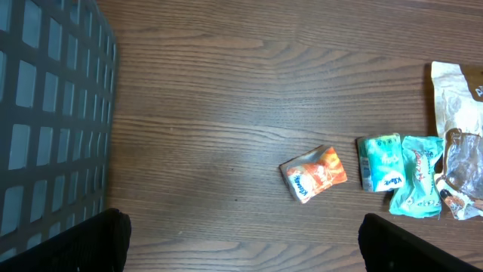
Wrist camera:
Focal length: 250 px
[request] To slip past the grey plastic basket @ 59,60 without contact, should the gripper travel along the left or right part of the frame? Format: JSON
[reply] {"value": "right"}
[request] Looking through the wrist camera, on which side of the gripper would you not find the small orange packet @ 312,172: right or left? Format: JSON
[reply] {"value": "left"}
